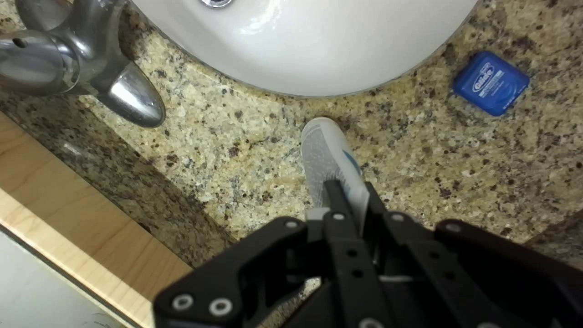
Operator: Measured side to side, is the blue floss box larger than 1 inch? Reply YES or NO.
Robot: YES
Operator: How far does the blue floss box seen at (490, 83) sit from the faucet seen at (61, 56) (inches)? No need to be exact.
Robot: They're about 13 inches apart.
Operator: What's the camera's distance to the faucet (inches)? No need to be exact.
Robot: Close to 10 inches.
